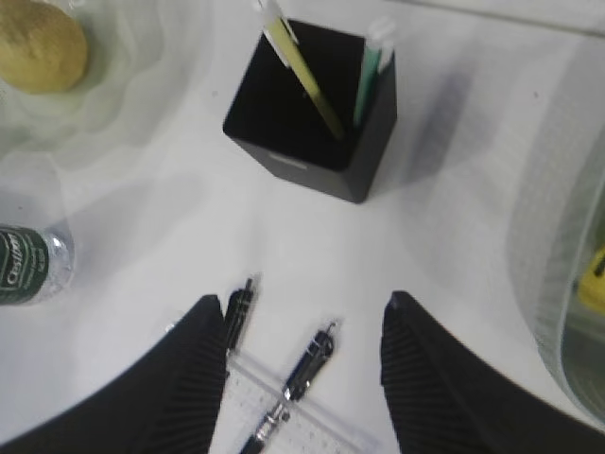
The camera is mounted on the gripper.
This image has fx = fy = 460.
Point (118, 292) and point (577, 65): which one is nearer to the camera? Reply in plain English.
Looks like point (577, 65).
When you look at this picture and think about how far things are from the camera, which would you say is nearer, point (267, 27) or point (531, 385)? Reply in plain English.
Should be point (267, 27).
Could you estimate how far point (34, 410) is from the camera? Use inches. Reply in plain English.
The camera is 14.3 in from point (34, 410).
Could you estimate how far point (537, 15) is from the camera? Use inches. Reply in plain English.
Its depth is about 12.8 in.
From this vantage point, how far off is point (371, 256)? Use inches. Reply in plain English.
It's 12.7 in away.
